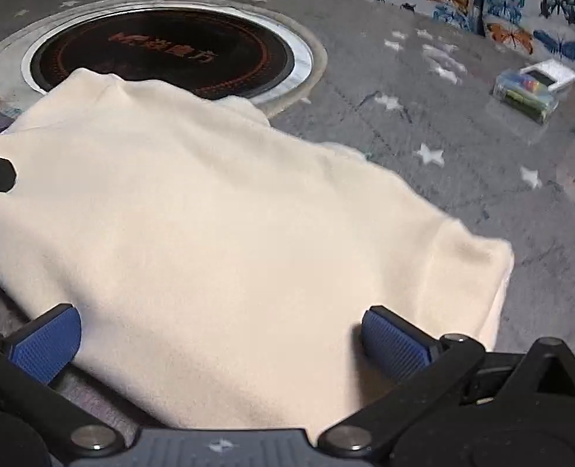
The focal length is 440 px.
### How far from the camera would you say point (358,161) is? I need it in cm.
22.5 centimeters

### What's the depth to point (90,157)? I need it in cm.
19.7 centimeters

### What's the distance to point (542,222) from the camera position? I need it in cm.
25.8 centimeters

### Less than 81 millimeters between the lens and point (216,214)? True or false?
False

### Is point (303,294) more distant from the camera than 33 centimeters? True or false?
False

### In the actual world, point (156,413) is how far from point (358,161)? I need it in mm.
157 millimeters

